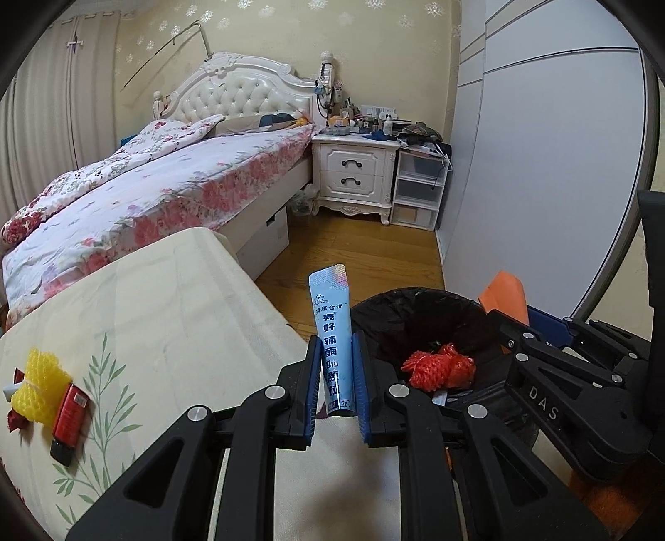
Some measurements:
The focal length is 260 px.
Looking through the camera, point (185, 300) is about eight inches away.
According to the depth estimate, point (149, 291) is nine inches from the camera.
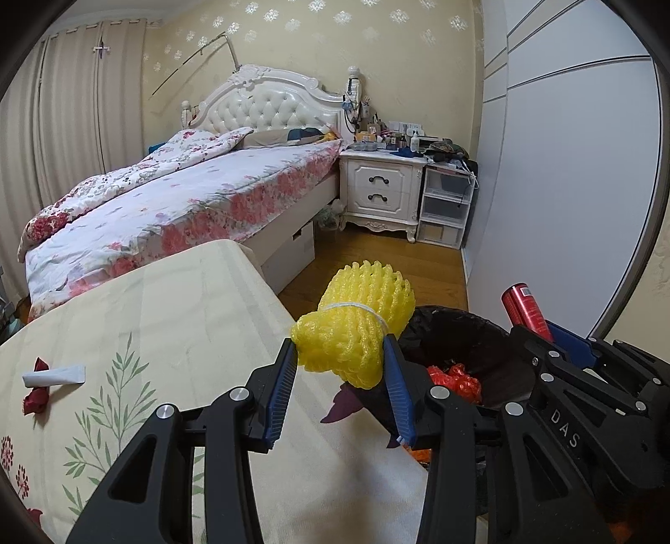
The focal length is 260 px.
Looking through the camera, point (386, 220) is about sixty-four inches away.
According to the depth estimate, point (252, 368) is seven inches from the camera.
